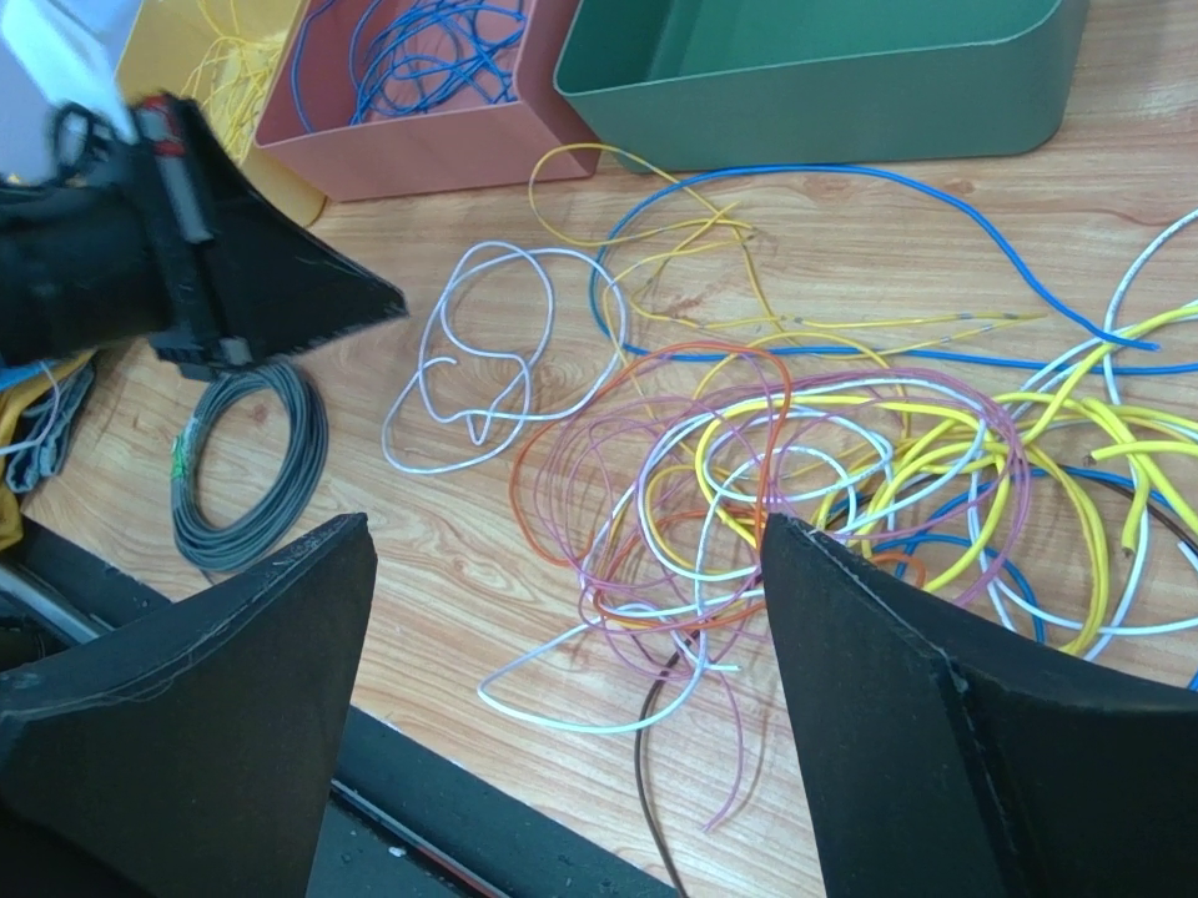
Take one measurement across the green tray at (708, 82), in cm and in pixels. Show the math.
Actual size ≈ 18.6 cm
Edges: (557, 84), (1068, 84)
Apparent size = 1068 − 557 = 511 px
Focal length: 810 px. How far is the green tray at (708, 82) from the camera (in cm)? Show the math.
Depth = focal length × actual size / apparent size = 810 × 18.6 / 511 = 29.5 cm
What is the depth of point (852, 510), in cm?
24.9
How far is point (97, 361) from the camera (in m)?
0.591
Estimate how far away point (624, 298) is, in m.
0.351
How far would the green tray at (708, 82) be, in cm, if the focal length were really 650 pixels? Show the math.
Depth = focal length × actual size / apparent size = 650 × 18.6 / 511 = 23.7 cm
